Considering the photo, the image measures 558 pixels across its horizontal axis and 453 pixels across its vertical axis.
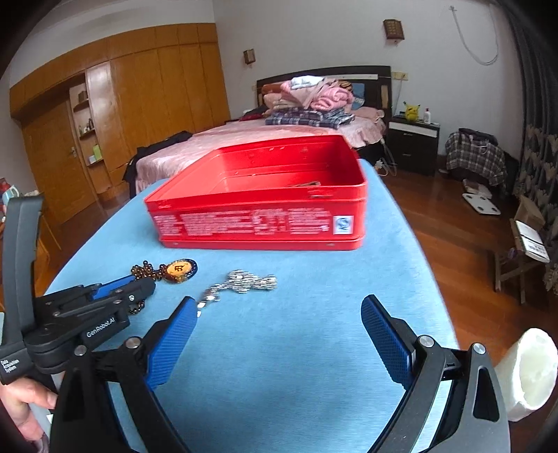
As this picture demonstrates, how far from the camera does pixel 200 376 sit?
119 mm

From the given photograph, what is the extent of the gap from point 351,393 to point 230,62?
13.530 ft

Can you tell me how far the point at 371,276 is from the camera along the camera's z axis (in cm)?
17.3

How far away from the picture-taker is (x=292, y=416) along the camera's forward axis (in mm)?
93

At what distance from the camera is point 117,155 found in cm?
224.4

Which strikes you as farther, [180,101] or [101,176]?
[180,101]

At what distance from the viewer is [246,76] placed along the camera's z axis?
2.69 m

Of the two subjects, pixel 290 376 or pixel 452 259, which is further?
pixel 452 259

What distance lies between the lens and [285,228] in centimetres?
19.9

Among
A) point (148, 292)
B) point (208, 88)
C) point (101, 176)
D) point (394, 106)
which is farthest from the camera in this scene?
point (208, 88)

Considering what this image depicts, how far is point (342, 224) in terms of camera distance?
0.19 m

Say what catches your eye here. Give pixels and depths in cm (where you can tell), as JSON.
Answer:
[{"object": "blue table", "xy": [296, 347], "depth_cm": 13.3}, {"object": "tin", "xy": [264, 208], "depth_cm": 19.0}, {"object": "silver chain", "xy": [244, 282]}, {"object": "pendant", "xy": [179, 269], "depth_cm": 20.1}]

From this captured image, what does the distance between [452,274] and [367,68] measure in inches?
84.66

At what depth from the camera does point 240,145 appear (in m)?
0.38

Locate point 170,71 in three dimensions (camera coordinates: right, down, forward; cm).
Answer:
(-169.1, -257.6, 224.8)

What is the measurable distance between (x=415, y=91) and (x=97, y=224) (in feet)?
12.38

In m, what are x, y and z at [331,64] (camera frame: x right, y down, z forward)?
(0.614, -2.011, 1.840)

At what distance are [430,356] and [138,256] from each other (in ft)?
1.02
